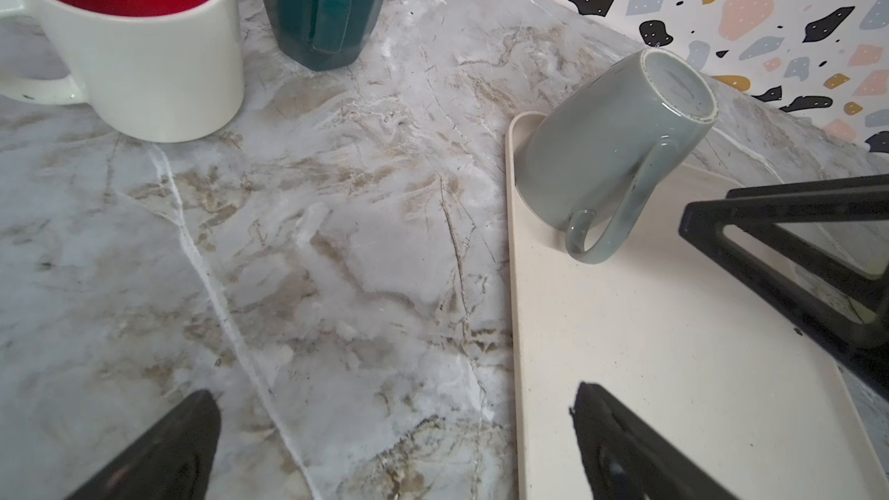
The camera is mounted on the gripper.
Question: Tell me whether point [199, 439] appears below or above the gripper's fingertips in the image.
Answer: below

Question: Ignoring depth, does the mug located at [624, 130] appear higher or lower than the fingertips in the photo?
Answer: higher

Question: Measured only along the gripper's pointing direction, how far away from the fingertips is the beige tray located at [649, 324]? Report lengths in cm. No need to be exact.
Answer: 12

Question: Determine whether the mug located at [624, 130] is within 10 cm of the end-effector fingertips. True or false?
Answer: false

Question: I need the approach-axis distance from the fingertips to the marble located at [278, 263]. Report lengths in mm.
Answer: 99

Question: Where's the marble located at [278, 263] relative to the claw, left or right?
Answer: left

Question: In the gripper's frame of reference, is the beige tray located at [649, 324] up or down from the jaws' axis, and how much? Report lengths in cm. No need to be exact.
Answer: 9 down

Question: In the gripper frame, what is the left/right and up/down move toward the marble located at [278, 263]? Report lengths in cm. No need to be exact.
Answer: 7 to the left, 3 down

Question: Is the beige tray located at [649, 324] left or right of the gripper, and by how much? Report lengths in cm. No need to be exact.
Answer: 17 to the right

